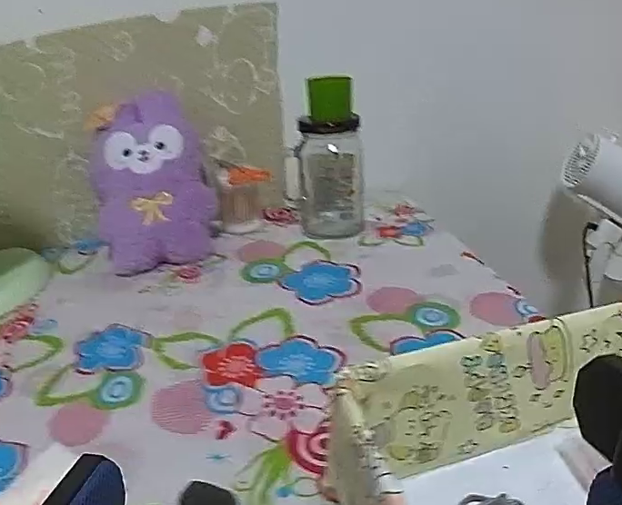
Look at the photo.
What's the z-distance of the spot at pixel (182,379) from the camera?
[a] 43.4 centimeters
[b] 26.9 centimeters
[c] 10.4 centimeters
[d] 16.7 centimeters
a
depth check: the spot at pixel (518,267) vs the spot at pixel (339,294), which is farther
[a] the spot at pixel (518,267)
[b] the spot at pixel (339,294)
a
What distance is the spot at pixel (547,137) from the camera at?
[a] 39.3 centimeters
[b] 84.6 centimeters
b
